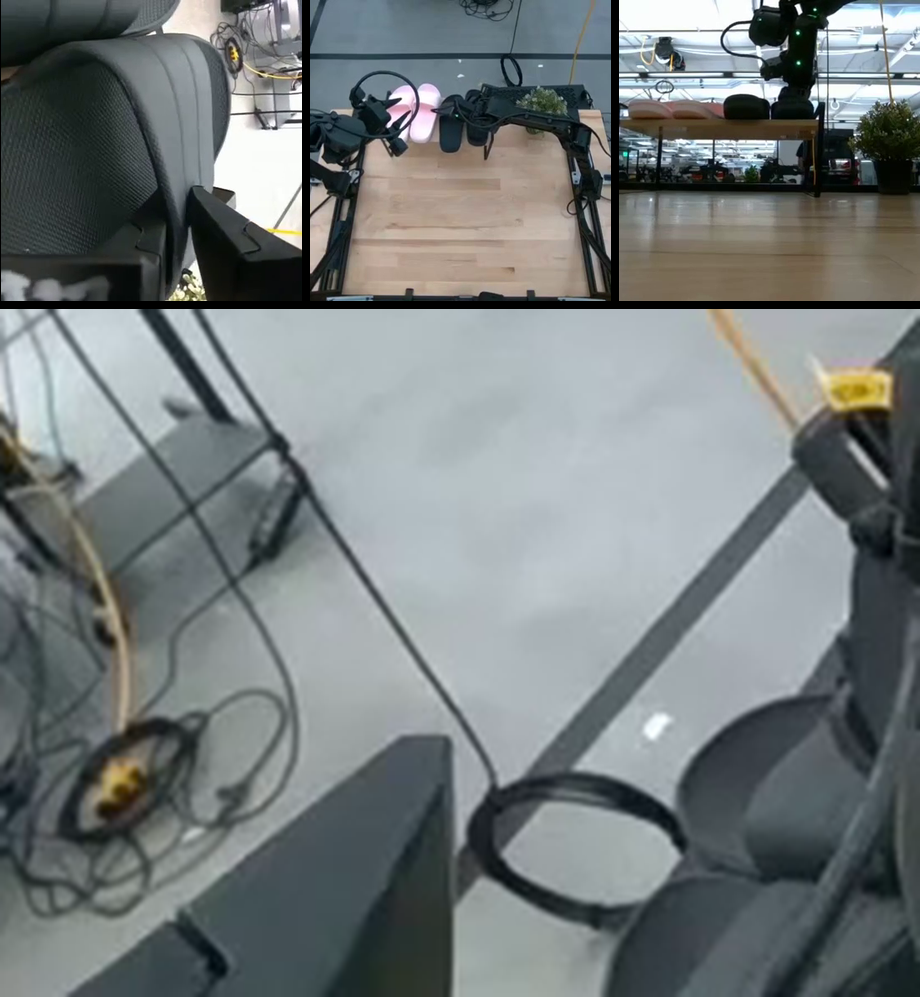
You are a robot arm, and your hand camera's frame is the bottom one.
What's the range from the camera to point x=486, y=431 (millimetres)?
Looks like 2996 mm.
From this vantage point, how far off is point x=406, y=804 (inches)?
The camera is 3.6 in from point x=406, y=804.
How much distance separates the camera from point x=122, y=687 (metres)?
The camera is 2.844 m from point x=122, y=687.
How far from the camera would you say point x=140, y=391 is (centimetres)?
Somewhere near 356.0 cm.
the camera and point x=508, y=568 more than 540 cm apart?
No.
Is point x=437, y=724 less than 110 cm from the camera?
No.
